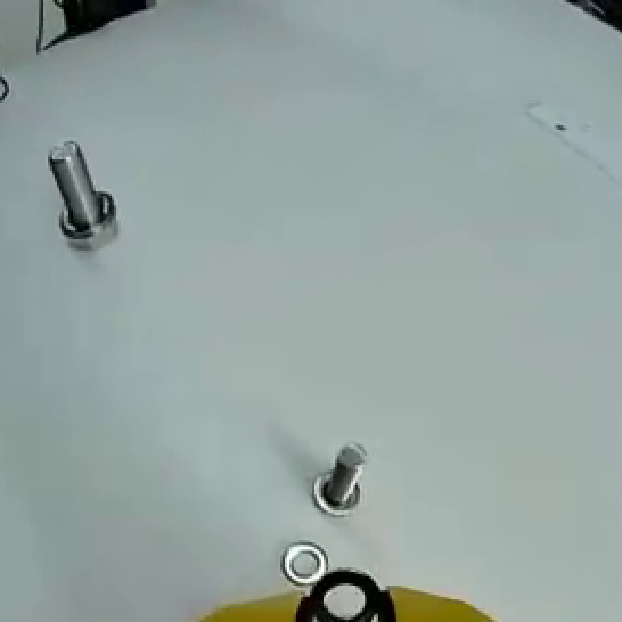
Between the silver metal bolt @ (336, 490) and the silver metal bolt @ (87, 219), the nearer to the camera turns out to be the silver metal bolt @ (336, 490).
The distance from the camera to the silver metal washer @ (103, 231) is 257 mm.
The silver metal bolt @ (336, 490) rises 60 mm from the table.
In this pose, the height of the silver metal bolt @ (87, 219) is 68 mm.
